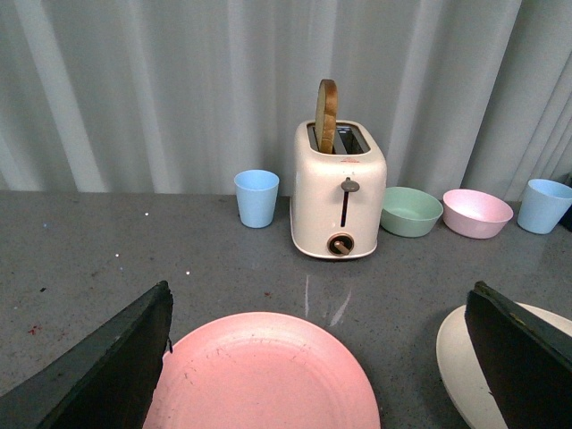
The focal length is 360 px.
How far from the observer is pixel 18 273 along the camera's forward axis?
0.524 m

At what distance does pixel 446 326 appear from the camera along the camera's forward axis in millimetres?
421

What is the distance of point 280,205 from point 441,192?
0.336m

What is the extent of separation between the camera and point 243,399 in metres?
0.356

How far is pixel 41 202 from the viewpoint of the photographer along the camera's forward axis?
70.4 centimetres

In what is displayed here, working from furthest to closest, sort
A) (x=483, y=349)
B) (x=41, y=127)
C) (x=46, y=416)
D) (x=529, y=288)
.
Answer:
(x=41, y=127) → (x=529, y=288) → (x=483, y=349) → (x=46, y=416)

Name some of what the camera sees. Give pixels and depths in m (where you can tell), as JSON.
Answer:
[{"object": "cream plate", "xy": [456, 357]}, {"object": "pink plate", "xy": [264, 375], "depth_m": 0.377}]

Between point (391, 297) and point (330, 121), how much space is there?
26.8cm

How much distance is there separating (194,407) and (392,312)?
275 mm

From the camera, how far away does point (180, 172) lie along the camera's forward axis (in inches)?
28.90

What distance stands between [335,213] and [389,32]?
0.339 meters

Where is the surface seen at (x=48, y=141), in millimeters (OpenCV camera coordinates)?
(-475, -156, 708)

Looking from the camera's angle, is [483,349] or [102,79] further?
[102,79]

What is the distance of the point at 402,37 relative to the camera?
0.590 m

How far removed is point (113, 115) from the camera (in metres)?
0.677

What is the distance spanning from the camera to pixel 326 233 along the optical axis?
526mm

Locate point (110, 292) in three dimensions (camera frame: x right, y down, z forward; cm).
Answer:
(-24.5, 10.2, 49.5)

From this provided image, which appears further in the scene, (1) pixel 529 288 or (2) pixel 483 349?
(1) pixel 529 288
